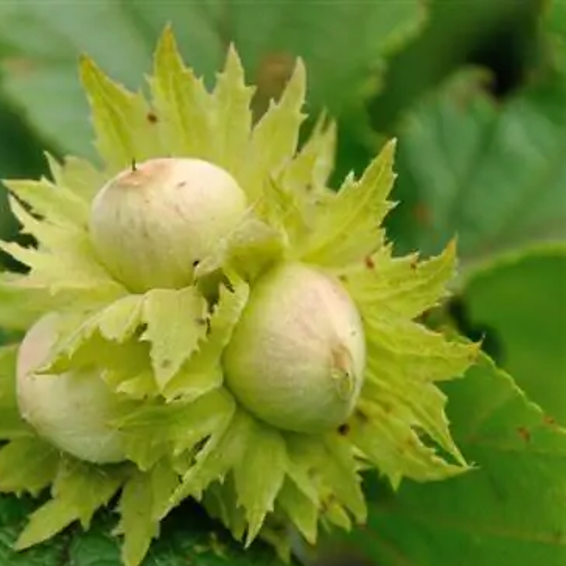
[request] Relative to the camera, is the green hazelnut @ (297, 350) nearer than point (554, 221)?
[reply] Yes.
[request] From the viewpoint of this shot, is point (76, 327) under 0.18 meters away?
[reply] No.
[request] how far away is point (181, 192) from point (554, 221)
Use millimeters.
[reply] 107
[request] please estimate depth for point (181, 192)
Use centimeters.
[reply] 25
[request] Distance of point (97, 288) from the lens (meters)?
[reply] 0.25
